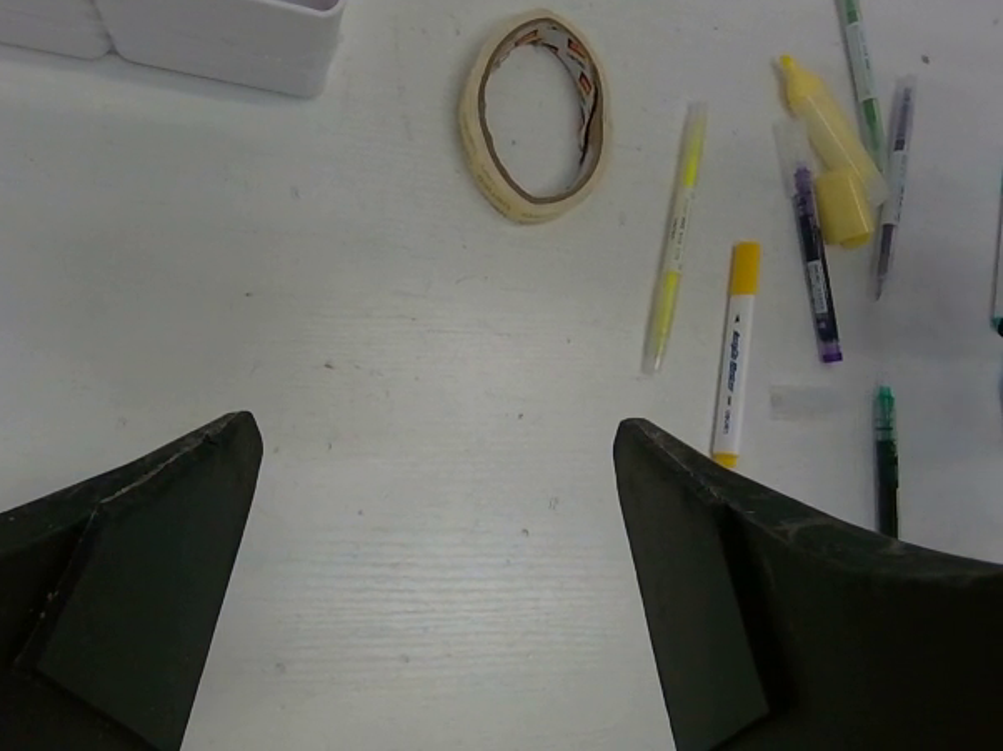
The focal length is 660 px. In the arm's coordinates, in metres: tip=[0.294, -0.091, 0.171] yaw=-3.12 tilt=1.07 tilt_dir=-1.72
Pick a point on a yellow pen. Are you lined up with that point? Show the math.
Yellow pen: pixel (667, 285)
Going straight down, the gripper lands at: (346, 445)
Error right in the image: about 0.162 m
Error up in the image: about 0.085 m
Image right, in the arm's axes = (cos(yaw), sin(yaw)) = (cos(-3.12), sin(-3.12)) = (-1.000, -0.022)
Image up, in the arm's axes = (-sin(yaw), cos(yaw)) = (0.022, -1.000)
Move = error right * image right + error up * image up = 0.162 * (-1.000, -0.022) + 0.085 * (0.022, -1.000) = (-0.160, -0.089) m
New position = tip + move = (0.294, -0.091) + (-0.160, -0.089) = (0.134, -0.180) m
Distance to move = sqrt((-0.160)^2 + (-0.089)^2) = 0.183 m
Lined up (within 0.02 m)? 0.183 >= 0.02, so no
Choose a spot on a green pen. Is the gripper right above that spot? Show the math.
Green pen: pixel (872, 127)
Going straight down, the gripper lands at: (346, 445)
Error right in the image: about 0.306 m
Error up in the image: about 0.193 m
Image right, in the arm's axes = (cos(yaw), sin(yaw)) = (cos(-3.12), sin(-3.12)) = (-1.000, -0.022)
Image up, in the arm's axes = (-sin(yaw), cos(yaw)) = (0.022, -1.000)
Move = error right * image right + error up * image up = 0.306 * (-1.000, -0.022) + 0.193 * (0.022, -1.000) = (-0.302, -0.200) m
New position = tip + move = (0.294, -0.091) + (-0.302, -0.200) = (-0.008, -0.291) m
Distance to move = sqrt((-0.302)^2 + (-0.200)^2) = 0.362 m
Lined up (within 0.02 m)? 0.362 >= 0.02, so no
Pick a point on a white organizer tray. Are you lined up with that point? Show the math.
White organizer tray: pixel (234, 17)
Going straight down, the gripper lands at: (346, 445)
Error right in the image: about -0.056 m
Error up in the image: about 0.158 m
Image right, in the arm's axes = (cos(yaw), sin(yaw)) = (cos(-3.12), sin(-3.12)) = (-1.000, -0.022)
Image up, in the arm's axes = (-sin(yaw), cos(yaw)) = (0.022, -1.000)
Move = error right * image right + error up * image up = -0.056 * (-1.000, -0.022) + 0.158 * (0.022, -1.000) = (0.059, -0.157) m
New position = tip + move = (0.294, -0.091) + (0.059, -0.157) = (0.353, -0.248) m
Distance to move = sqrt(0.059^2 + (-0.157)^2) = 0.168 m
Lined up (within 0.02 m)? 0.168 >= 0.02, so no
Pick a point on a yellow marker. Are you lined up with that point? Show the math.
Yellow marker: pixel (745, 252)
Going straight down, the gripper lands at: (346, 445)
Error right in the image: about 0.210 m
Error up in the image: about 0.106 m
Image right, in the arm's axes = (cos(yaw), sin(yaw)) = (cos(-3.12), sin(-3.12)) = (-1.000, -0.022)
Image up, in the arm's axes = (-sin(yaw), cos(yaw)) = (0.022, -1.000)
Move = error right * image right + error up * image up = 0.210 * (-1.000, -0.022) + 0.106 * (0.022, -1.000) = (-0.208, -0.111) m
New position = tip + move = (0.294, -0.091) + (-0.208, -0.111) = (0.086, -0.202) m
Distance to move = sqrt((-0.208)^2 + (-0.111)^2) = 0.236 m
Lined up (within 0.02 m)? 0.236 >= 0.02, so no
